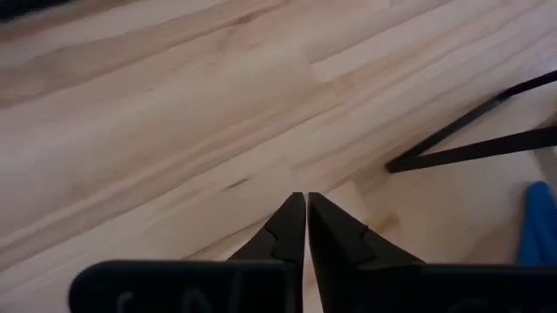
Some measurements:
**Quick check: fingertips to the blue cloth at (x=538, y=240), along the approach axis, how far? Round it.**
about 16 centimeters

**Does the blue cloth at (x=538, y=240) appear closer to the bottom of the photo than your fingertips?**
yes

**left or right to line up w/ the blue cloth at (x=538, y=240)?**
right

